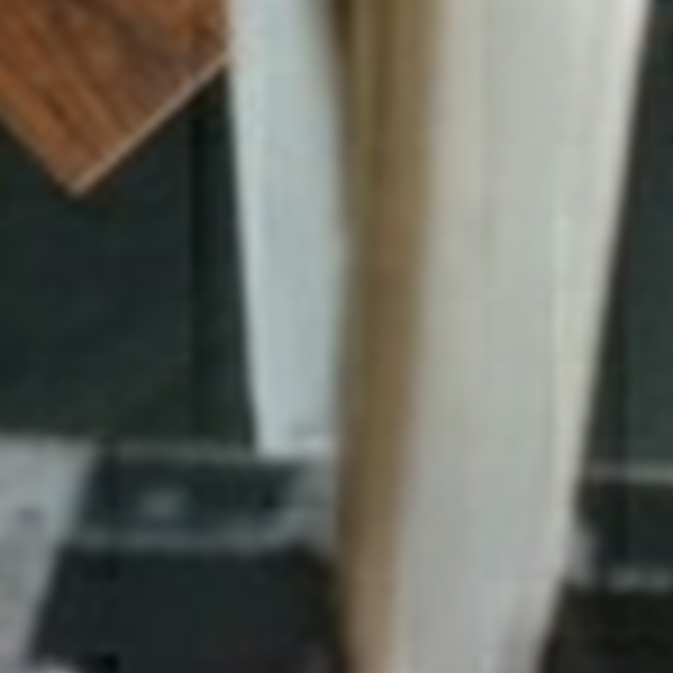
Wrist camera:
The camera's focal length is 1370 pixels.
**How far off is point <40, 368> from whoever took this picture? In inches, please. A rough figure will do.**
28in

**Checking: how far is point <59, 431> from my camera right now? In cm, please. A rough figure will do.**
73cm

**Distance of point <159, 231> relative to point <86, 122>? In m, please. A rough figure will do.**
0.30m

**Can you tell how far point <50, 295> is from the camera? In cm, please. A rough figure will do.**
70cm

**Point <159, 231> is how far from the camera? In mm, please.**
687mm

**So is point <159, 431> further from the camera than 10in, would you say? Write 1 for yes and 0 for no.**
1

